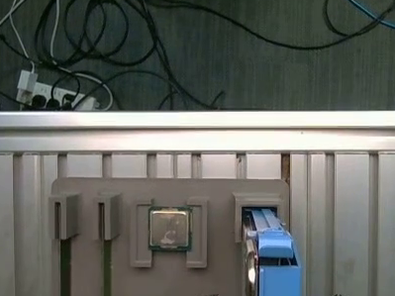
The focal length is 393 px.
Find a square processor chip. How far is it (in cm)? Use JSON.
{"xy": [168, 229], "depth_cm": 32.9}
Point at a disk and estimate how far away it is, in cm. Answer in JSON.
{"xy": [277, 275], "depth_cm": 19.1}
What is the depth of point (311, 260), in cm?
35.2
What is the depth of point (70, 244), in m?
0.34
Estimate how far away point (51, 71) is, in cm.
117.6
